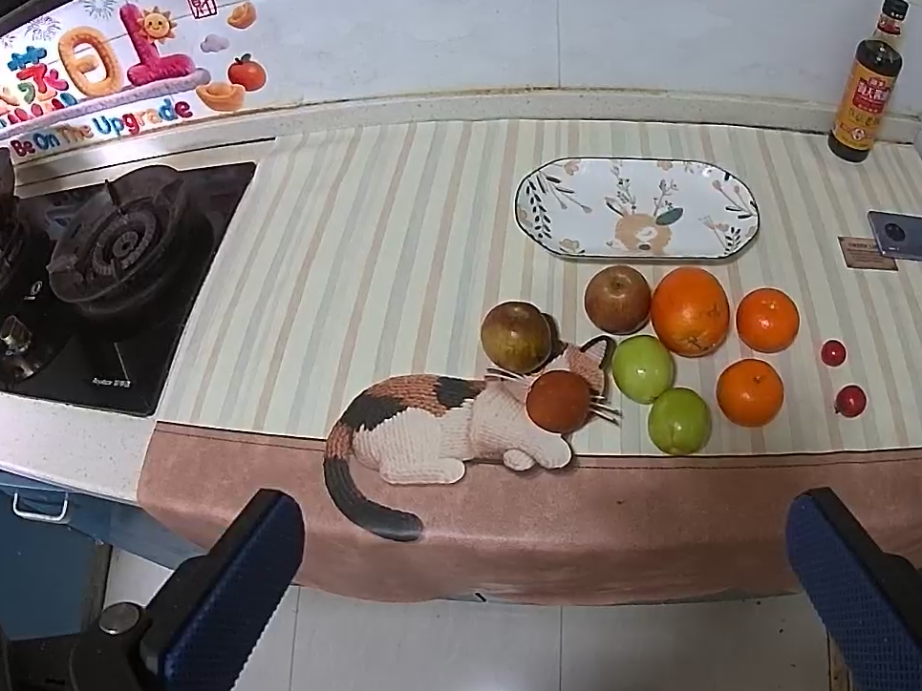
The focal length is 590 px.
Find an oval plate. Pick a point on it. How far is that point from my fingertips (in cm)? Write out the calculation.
Where the fingertips would meet: at (542, 472), depth ≈ 13.1 cm
Oval plate: at (584, 207), depth ≈ 67.4 cm
Forward = object depth − fingertip depth = 67.4 − 13.1 = 54.3 cm
Right of the fingertips ≈ 4.8 cm
Down from the fingertips ≈ -16.6 cm
Total distance = √(forward² + right² + down²) = √(54.3² + 4.8² + (-16.6)²) = 57.0 cm
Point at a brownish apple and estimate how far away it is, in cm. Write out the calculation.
Location: (615, 294)
Edges: (594, 275), (642, 324)
Size in pixels = √((642 − 594)² + (324 − 275)²) = 69 px
Actual size ≈ 6.6 cm
Depth = focal length × actual size ÷ size in pixels = 590 × 6.6 ÷ 69 = 56.4 cm
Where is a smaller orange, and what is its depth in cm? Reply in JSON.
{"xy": [748, 393], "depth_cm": 49.7}
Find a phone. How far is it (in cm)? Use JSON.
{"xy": [912, 238], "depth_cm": 64.0}
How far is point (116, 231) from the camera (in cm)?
67.7
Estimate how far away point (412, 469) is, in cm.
51.1
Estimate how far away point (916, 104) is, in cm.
70.8
